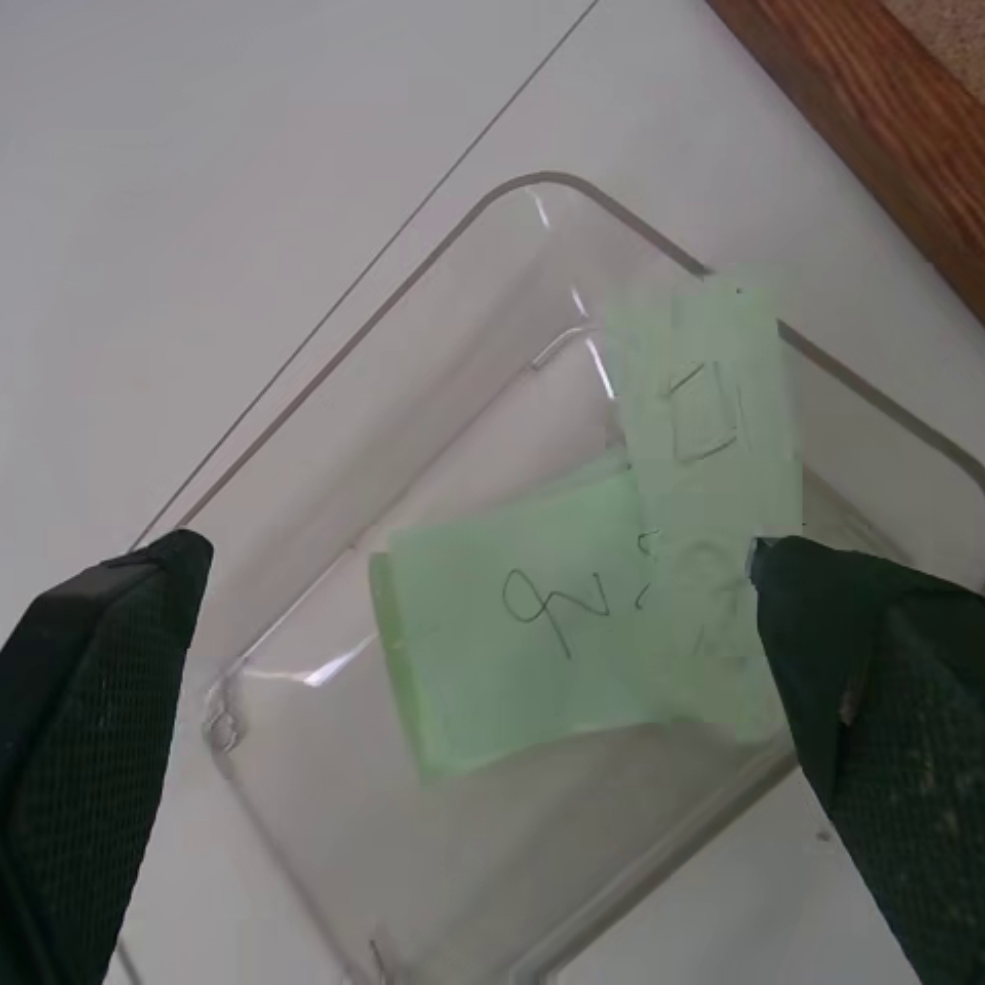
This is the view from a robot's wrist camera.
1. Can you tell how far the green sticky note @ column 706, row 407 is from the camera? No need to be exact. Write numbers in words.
Thirteen centimetres
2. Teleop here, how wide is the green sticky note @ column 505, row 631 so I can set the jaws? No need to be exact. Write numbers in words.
Five centimetres
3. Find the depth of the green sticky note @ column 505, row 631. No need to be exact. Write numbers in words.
Sixteen centimetres
